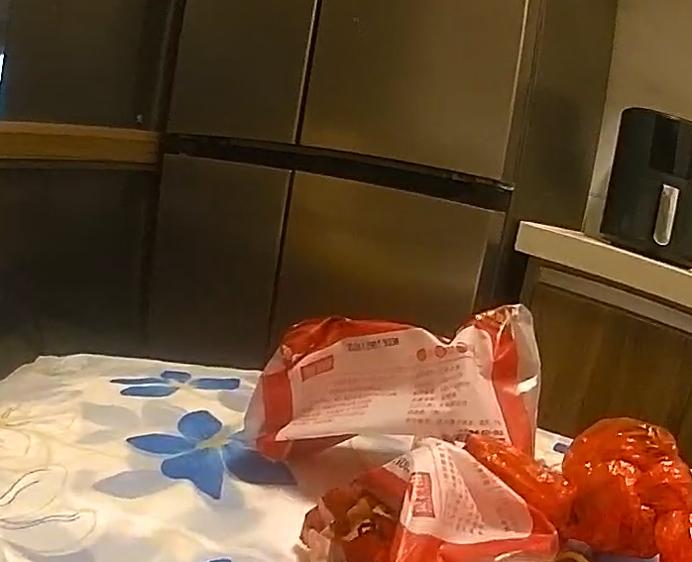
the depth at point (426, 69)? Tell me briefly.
Relative to the camera, point (426, 69) sits at a depth of 35.6 inches.
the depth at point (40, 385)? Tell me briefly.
Relative to the camera, point (40, 385) sits at a depth of 16.8 inches.
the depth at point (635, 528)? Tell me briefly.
Relative to the camera, point (635, 528) sits at a depth of 8.4 inches.
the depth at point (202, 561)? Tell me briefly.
Relative to the camera, point (202, 561) sits at a depth of 9.2 inches.
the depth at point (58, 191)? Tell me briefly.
Relative to the camera, point (58, 191) sits at a depth of 44.2 inches.
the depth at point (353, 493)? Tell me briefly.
Relative to the camera, point (353, 493) sits at a depth of 9.5 inches.
